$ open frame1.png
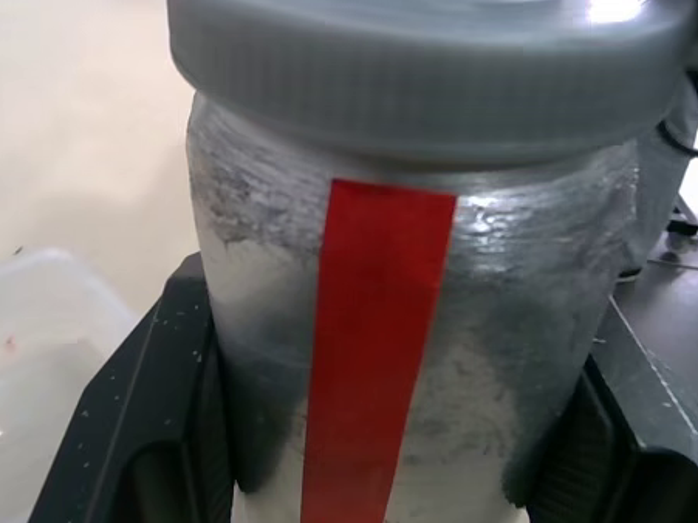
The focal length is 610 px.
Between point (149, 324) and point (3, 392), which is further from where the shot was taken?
point (3, 392)

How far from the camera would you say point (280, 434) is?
about 0.066 m

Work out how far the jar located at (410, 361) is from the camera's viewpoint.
about 0.058 m

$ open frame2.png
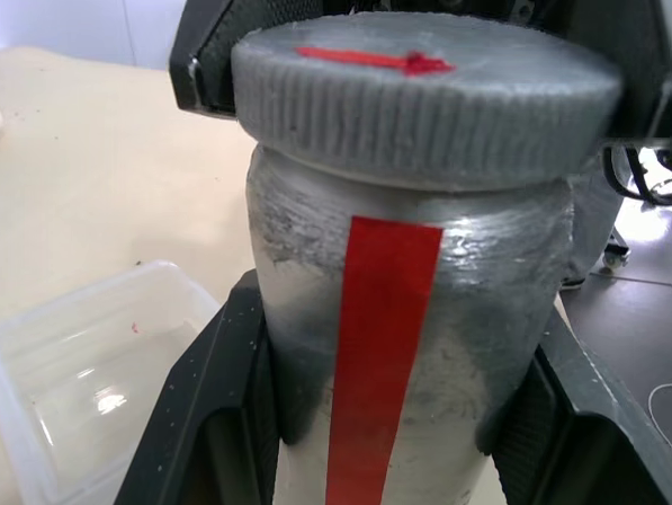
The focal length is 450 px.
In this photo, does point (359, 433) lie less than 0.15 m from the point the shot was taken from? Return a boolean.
true

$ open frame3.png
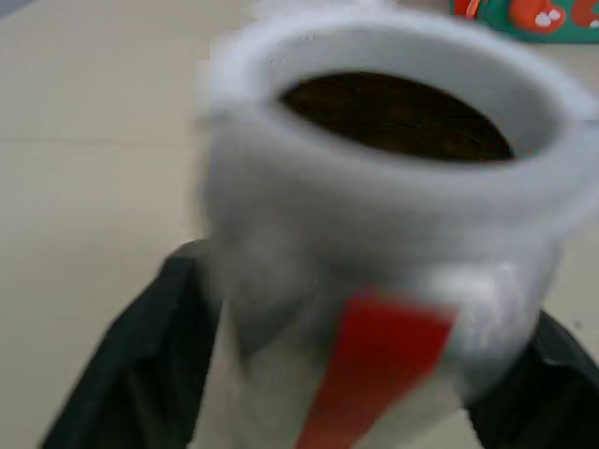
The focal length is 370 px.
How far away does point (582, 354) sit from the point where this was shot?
about 0.064 m

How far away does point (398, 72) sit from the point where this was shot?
about 0.065 m

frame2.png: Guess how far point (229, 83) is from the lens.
about 0.061 m

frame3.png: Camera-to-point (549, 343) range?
about 0.065 m

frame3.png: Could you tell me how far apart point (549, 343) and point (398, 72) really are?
about 0.056 m

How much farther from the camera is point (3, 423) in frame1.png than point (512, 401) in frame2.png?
0.152 m

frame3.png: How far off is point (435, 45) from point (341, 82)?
about 0.017 m

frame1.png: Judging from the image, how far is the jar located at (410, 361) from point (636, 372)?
about 0.026 m

